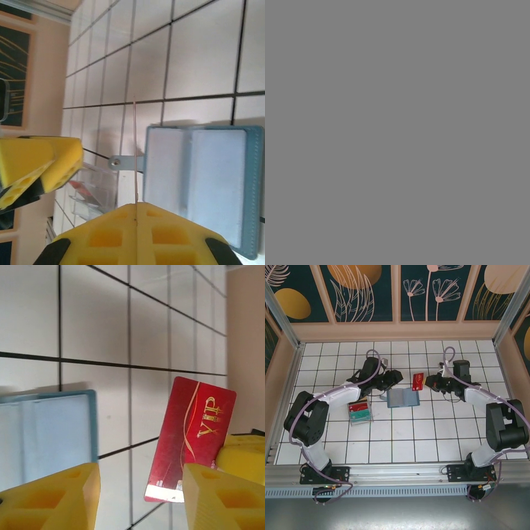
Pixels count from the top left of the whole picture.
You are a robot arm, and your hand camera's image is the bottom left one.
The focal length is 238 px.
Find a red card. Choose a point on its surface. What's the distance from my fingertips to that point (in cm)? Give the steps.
Where the fingertips would meet: pixel (141, 473), depth ~ 9.4 cm
Red card: pixel (190, 440), depth ~ 16.0 cm
Forward = object depth - fingertip depth = 16.0 - 9.4 = 6.6 cm
Right of the fingertips ~ 3.4 cm
Down from the fingertips ~ 0.1 cm
Total distance = sqrt(forward**2 + right**2 + down**2) = sqrt(6.6**2 + 3.4**2 + 0.1**2) = 7.4 cm
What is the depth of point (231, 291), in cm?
64.9
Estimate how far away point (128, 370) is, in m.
0.292
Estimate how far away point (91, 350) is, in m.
0.243
